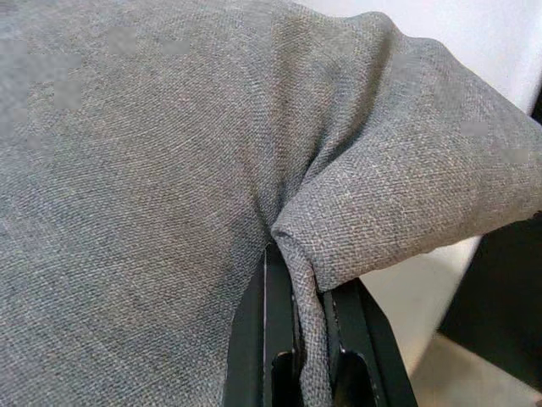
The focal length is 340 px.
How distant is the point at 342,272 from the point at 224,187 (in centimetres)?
4.9

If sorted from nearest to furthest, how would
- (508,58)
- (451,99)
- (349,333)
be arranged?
(349,333) → (451,99) → (508,58)

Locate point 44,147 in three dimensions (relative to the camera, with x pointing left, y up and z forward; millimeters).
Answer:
(69, 16, 103)

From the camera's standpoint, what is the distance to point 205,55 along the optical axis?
0.393 ft

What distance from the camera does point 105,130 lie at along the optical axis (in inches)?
4.17

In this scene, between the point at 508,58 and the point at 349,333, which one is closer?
the point at 349,333

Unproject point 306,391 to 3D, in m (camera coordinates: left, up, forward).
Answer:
(-0.007, -0.038, 0.068)

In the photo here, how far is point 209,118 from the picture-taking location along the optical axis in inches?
4.42

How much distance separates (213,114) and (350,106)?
4.4 centimetres

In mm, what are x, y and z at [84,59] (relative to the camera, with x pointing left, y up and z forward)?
(65, 49, 119)

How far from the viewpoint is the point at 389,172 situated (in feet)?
0.262

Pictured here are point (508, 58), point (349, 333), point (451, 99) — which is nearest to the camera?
point (349, 333)

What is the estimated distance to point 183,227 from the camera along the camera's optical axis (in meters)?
0.099

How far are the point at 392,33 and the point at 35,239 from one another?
13.0 centimetres

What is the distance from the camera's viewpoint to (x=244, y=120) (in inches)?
4.45

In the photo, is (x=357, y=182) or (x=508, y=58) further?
(x=508, y=58)

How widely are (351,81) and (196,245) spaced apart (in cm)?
7.3

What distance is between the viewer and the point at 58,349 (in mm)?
80

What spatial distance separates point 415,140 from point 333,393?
0.202 ft

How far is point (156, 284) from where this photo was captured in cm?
9.0

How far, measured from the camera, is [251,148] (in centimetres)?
11.1

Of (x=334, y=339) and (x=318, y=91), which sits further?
(x=318, y=91)

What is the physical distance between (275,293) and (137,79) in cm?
8.5
